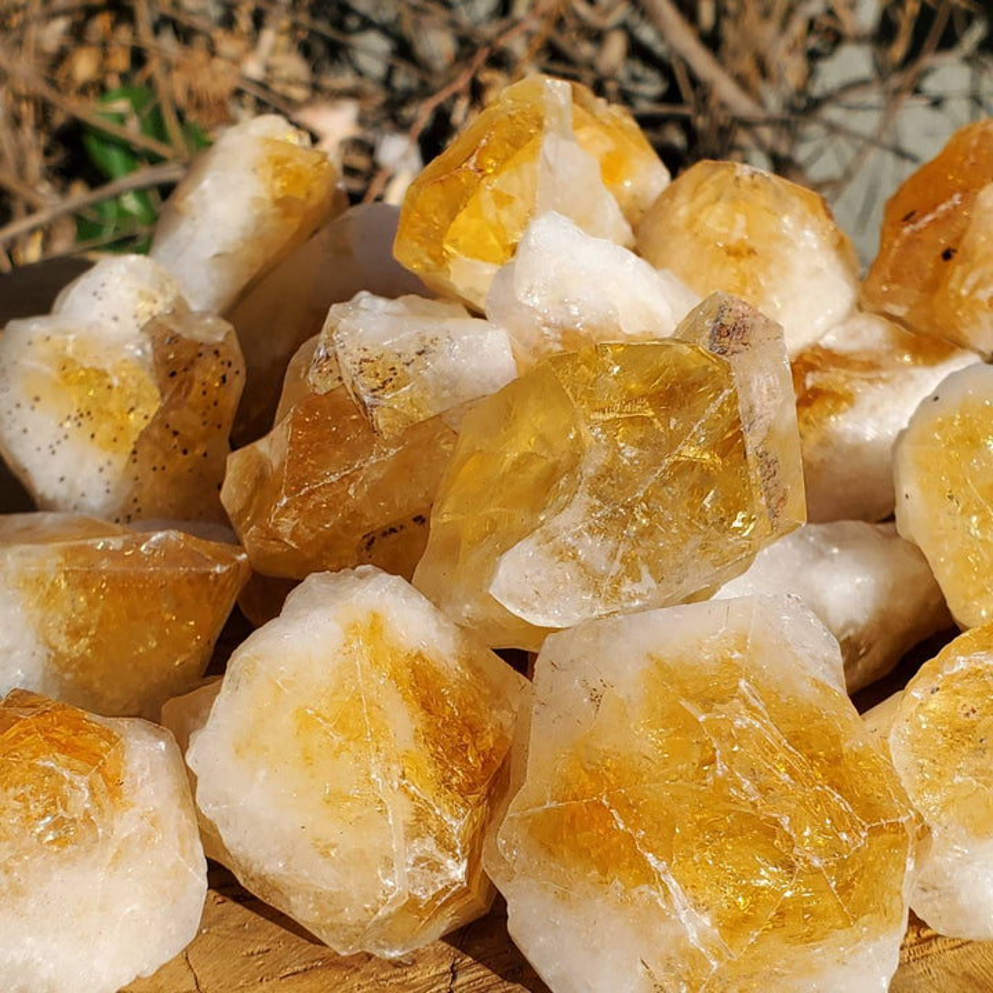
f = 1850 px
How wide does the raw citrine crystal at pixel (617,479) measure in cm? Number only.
2.7

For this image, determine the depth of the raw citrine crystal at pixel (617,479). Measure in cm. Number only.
18.2

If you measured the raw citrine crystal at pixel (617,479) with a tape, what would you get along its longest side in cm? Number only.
4.2

